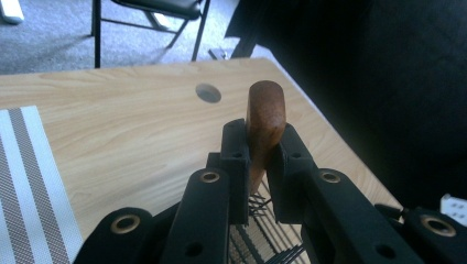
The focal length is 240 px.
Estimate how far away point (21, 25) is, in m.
1.11
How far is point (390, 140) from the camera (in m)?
1.15
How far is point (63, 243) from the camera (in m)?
0.22
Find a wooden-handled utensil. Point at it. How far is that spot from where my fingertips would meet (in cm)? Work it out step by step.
Where the fingertips would meet: pixel (253, 148), depth ≈ 11.4 cm
Wooden-handled utensil: pixel (264, 124), depth ≈ 8.1 cm
Forward = object depth - fingertip depth = 8.1 - 11.4 = -3.3 cm
Right of the fingertips ≈ 0.1 cm
Down from the fingertips ≈ -1.0 cm
Distance = √(forward² + right² + down²) = √((-3.3)² + 0.1² + (-1.0)²) = 3.4 cm
